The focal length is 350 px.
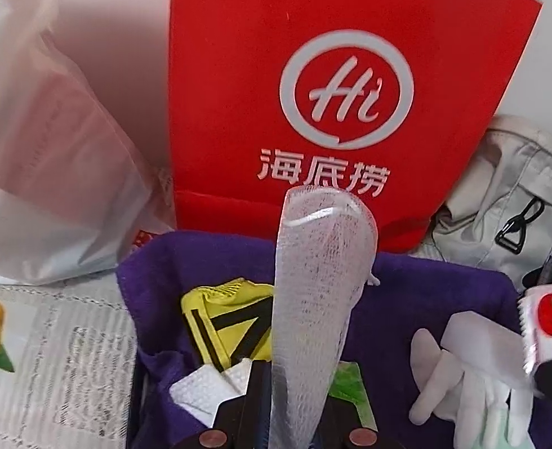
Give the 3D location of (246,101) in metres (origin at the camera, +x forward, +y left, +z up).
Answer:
(0.211, 0.019, 0.079)

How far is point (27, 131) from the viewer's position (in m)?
0.15

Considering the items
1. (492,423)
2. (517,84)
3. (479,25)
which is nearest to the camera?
(479,25)

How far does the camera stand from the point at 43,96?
0.15m

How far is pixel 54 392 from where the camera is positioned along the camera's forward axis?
18.5cm

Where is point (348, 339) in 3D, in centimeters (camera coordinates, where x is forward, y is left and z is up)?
(25.2, -5.7, -8.8)

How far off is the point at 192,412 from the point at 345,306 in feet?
0.43

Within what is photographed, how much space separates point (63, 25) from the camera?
0.791ft

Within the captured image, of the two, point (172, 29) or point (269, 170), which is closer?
point (172, 29)

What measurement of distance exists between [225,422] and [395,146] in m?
0.21

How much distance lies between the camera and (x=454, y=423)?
21.0 cm

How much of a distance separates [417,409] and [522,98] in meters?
0.36

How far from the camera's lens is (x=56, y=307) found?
9.01 inches

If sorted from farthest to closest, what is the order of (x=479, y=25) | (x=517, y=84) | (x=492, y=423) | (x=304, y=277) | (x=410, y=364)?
(x=517, y=84) → (x=410, y=364) → (x=492, y=423) → (x=479, y=25) → (x=304, y=277)

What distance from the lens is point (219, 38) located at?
0.593 ft

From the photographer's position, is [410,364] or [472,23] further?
[410,364]

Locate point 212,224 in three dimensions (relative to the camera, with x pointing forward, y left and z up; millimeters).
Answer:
(289, 53, 1)

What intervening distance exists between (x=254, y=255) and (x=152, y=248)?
76 millimetres

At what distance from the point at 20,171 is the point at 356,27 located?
7.93 inches

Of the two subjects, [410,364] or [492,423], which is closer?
[492,423]

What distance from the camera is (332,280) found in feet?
0.33

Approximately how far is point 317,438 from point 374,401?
17.4cm

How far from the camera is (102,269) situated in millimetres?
251
